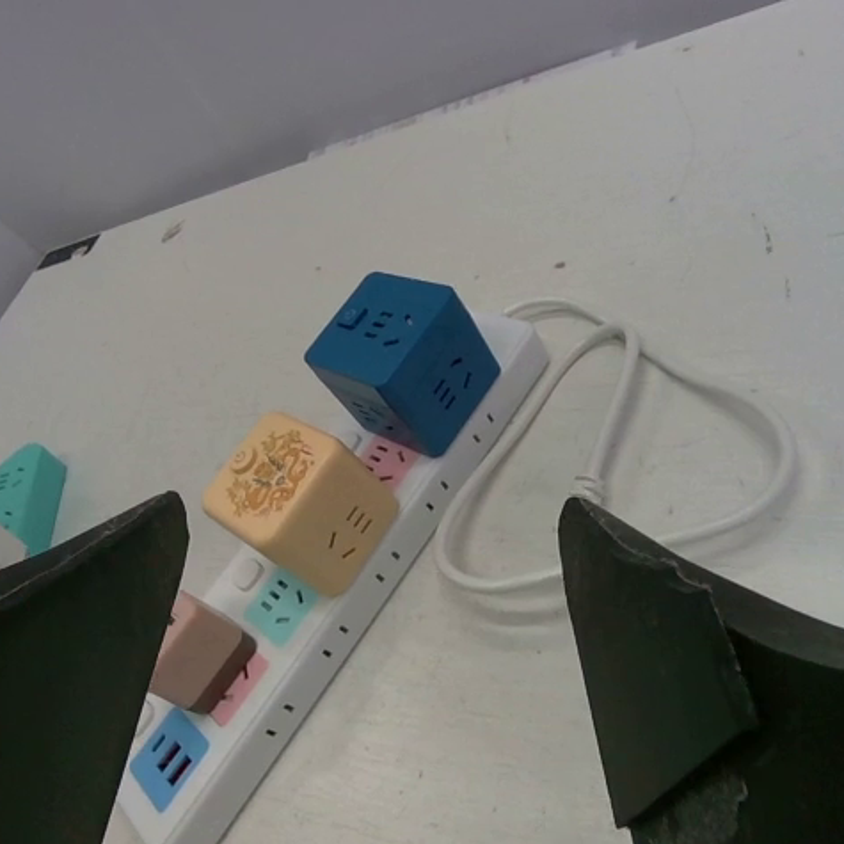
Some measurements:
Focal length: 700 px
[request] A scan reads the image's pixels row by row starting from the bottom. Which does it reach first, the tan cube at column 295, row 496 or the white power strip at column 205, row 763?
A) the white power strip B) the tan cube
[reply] A) the white power strip
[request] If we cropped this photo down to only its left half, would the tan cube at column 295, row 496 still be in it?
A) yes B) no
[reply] A) yes
